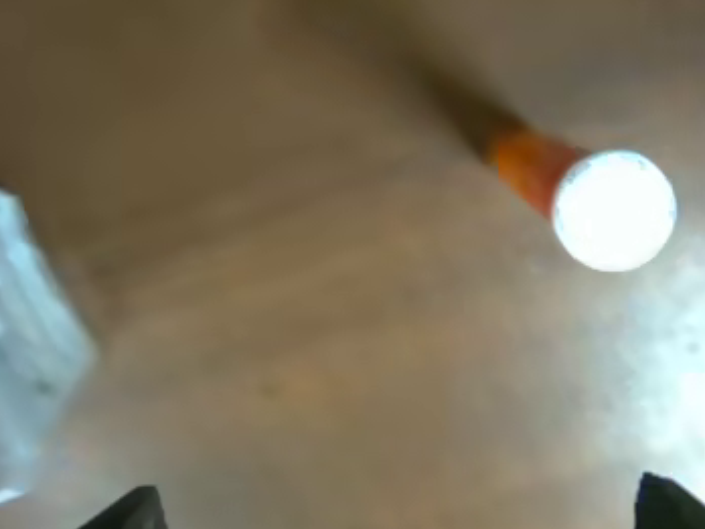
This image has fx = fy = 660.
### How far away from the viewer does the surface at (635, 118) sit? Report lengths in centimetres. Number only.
31.2

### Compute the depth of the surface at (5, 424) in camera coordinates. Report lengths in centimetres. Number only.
25.9

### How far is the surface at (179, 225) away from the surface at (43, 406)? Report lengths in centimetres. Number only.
10.5

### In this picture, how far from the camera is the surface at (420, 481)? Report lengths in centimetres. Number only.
37.3

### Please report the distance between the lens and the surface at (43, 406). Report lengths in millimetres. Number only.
281

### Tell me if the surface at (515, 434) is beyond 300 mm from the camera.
Yes.

